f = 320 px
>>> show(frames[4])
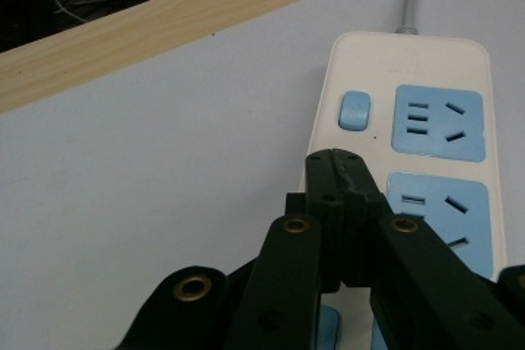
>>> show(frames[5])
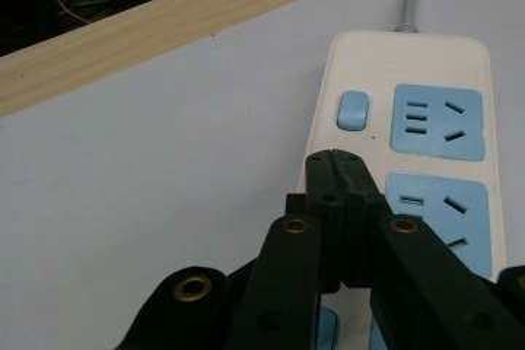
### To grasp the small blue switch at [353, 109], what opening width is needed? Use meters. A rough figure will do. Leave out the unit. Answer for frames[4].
0.01

